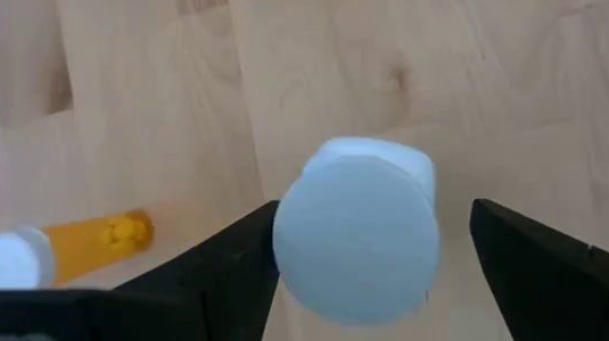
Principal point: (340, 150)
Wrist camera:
Query: How far is the small orange bottle from the closed-fingertip point along each camera axis (x right, y down, z forward)? Report x, y, z in centimetres, measured from the fingertips.
Result: [-11.6, 1.7, 1.4]
